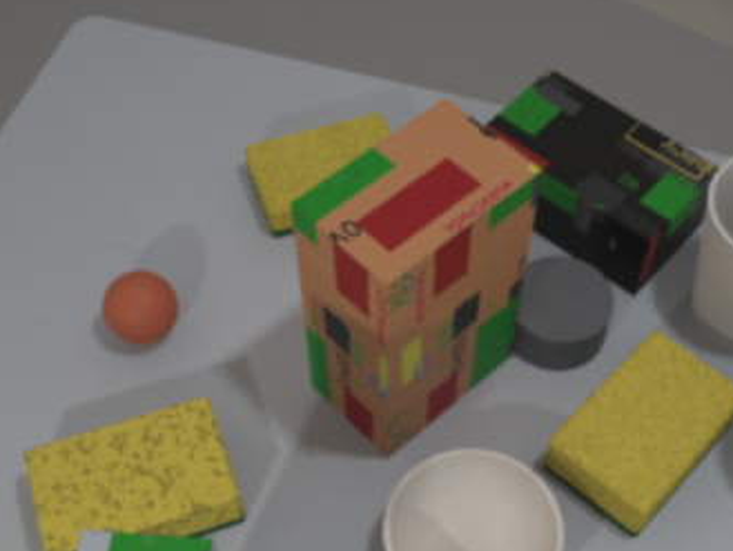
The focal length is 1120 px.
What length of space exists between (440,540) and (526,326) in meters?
0.131

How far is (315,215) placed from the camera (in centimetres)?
50.8

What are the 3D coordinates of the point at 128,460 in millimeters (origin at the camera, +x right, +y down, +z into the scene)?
(-123, 96, 580)

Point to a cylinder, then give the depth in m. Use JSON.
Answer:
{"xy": [562, 313], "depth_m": 0.632}

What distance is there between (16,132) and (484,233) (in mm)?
385

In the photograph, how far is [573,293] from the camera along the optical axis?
64.0 centimetres

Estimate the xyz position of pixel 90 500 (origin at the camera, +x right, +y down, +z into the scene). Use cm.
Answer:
(-13.9, 11.4, 56.6)

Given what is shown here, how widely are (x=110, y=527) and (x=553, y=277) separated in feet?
0.926

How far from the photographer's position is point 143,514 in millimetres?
561

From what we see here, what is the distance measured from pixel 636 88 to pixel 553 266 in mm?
199

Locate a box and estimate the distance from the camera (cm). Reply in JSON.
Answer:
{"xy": [604, 179], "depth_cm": 66.1}

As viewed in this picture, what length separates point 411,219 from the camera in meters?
0.505

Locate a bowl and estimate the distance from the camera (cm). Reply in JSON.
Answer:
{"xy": [473, 534], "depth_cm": 58.1}

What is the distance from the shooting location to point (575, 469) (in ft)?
1.898

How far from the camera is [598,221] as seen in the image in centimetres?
65.5

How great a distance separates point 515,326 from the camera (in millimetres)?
626

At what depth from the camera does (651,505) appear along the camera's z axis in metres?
0.558
